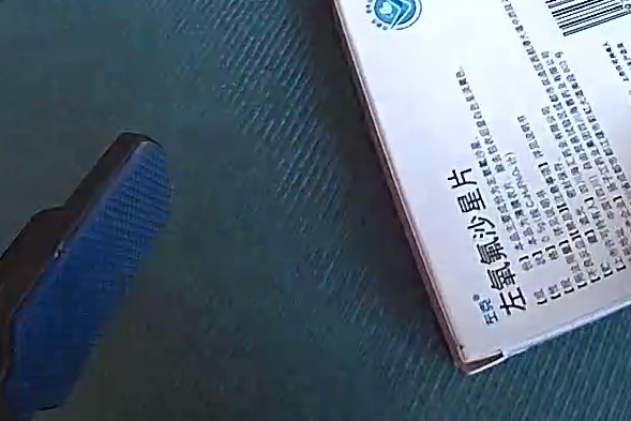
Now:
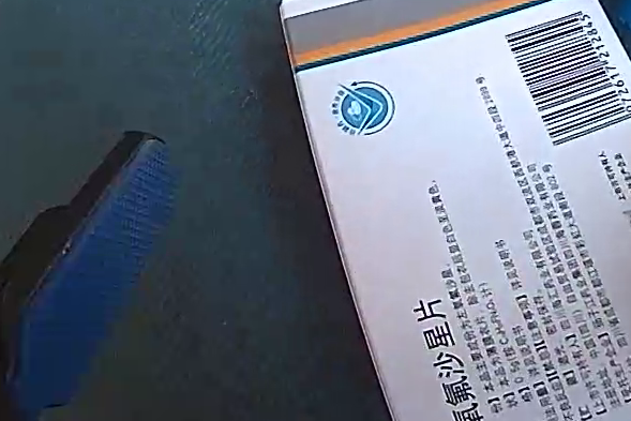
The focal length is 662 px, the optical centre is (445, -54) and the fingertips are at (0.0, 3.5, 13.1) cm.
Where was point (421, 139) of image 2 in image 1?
[446, 32]
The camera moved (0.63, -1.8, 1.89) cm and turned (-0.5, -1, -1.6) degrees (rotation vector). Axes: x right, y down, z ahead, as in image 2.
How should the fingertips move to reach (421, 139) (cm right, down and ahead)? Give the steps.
Match in image 1: (446, 32)
Lens distortion: small
With the camera's turn undone = (446, 32) rotated by (0.5, 1, 1.6) degrees = (455, 26)
Disparity in y = 26 - 139 = -113 px
Pixels from centre = 26 - (-54) = 80 px
Depth = (focal length * move down - pixels from centre * move ahead) / disparity = (662 * (-1.8) - 80 * 1.89) / (-113) = (-1191.6 - 151.2) / (-113) = -1342.8 / (-113) = 11.9 cm
Right of the camera = (x - centre x) * depth / focal length = (421 - 445) * 11.9 / 662 = -0.4 cm
Down from the camera = (y - centre y) * depth / focal length = (139 - (-54)) * 11.9 / 662 = 3.5 cm
Offset = (right, down, depth) - fingertips = (-0.4, 3.5, 11.9) - (0.0, 3.5, 13.1) = (-0.4, 0.0, -1.2) cm
Is that point where the fingertips would close? yes
